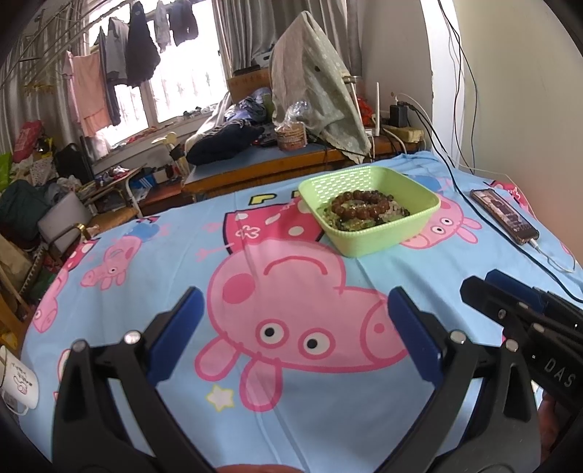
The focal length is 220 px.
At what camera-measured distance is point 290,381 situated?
0.16 metres

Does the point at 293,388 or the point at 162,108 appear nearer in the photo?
the point at 293,388

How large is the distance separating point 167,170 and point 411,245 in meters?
1.98

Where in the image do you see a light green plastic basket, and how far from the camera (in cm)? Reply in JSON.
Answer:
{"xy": [379, 237], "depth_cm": 24.5}

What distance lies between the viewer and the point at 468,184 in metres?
0.37

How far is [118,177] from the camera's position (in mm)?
1279

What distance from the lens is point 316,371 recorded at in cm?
16.6

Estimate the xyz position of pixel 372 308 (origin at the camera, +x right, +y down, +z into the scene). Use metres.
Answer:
(0.078, 0.080, 0.209)

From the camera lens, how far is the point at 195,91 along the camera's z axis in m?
1.54

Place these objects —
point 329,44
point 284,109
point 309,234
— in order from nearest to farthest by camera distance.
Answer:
point 309,234
point 329,44
point 284,109

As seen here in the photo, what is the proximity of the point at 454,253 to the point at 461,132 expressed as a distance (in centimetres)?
51.0

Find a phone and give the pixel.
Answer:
[505, 217]

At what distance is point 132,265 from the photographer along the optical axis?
0.32m

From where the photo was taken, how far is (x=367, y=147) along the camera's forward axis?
504 millimetres

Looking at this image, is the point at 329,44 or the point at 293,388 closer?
the point at 293,388

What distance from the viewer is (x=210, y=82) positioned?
152.8cm

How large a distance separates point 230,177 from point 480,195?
55.7 centimetres

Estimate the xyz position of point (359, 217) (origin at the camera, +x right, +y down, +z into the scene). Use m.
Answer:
(0.088, -0.017, 0.302)

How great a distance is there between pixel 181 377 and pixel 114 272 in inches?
10.68

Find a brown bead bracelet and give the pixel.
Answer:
[359, 206]
